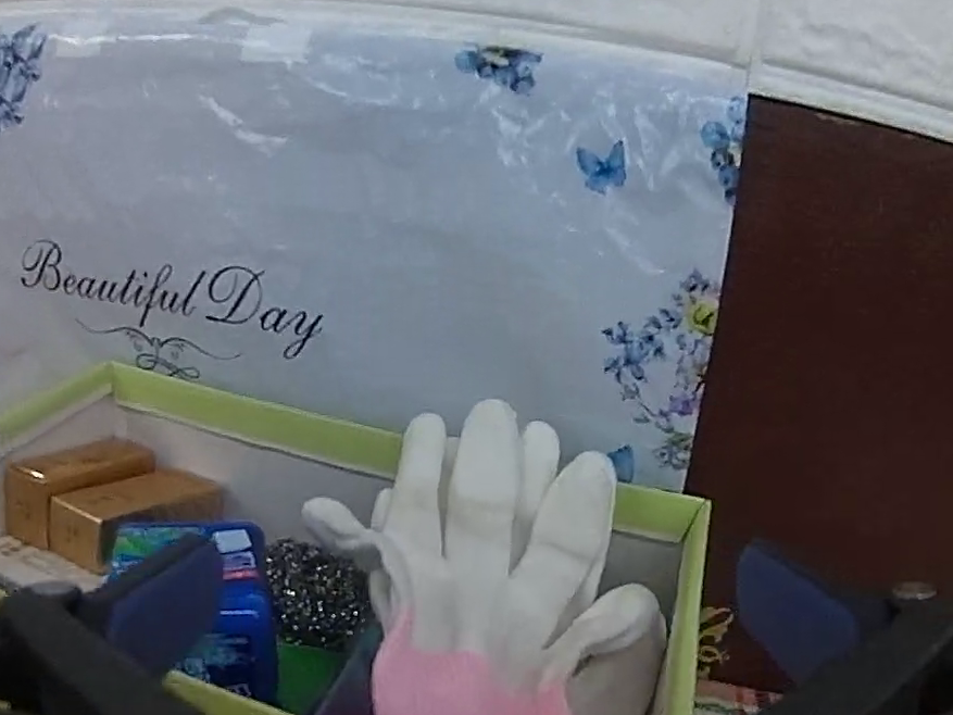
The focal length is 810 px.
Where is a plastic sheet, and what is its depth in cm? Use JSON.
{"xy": [380, 226], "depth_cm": 31.4}
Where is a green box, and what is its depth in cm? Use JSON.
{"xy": [272, 456], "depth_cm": 34.2}
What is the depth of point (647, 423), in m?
0.309
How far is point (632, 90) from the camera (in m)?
0.282
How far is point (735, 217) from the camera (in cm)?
28.3
